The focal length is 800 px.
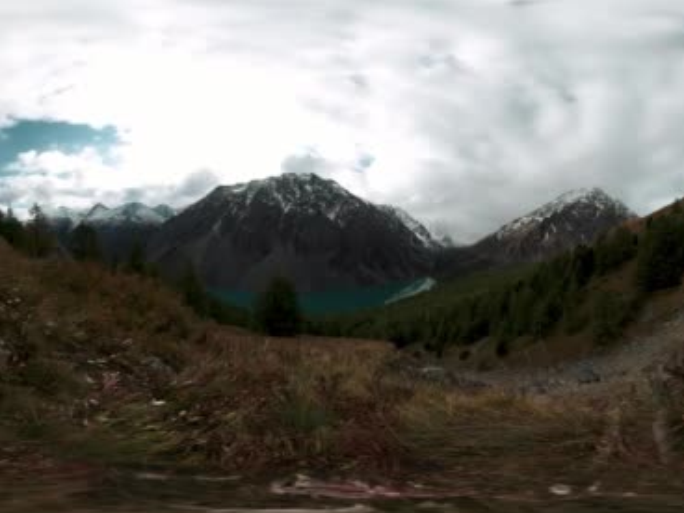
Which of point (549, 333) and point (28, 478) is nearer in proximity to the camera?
point (28, 478)

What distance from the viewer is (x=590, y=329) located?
66.3m

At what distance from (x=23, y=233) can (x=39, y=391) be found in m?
53.5

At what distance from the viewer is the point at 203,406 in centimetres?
686

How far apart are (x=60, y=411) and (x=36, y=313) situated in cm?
289

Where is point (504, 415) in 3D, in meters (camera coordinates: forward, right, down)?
(7.13, 1.45, 1.42)

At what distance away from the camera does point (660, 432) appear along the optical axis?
20.4ft

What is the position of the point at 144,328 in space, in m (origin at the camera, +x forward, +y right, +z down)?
(12.31, -3.02, 1.09)

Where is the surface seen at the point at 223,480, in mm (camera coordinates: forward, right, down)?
(5406, -791, 1502)

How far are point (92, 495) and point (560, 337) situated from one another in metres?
70.9

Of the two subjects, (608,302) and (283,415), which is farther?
(608,302)

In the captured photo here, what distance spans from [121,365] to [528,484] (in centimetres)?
551

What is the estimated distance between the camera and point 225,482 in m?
5.36

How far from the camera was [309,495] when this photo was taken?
5.02 meters

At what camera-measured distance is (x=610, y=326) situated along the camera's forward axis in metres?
61.8

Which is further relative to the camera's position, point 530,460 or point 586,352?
point 586,352

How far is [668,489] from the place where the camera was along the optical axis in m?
5.12

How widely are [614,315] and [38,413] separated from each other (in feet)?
197

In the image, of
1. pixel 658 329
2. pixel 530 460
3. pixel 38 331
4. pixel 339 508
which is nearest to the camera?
pixel 339 508

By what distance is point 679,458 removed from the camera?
577 centimetres

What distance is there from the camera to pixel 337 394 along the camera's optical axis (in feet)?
22.7

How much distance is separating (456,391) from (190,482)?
4737mm

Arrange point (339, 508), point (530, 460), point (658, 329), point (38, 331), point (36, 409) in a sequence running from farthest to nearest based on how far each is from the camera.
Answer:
point (658, 329) > point (38, 331) > point (36, 409) > point (530, 460) > point (339, 508)
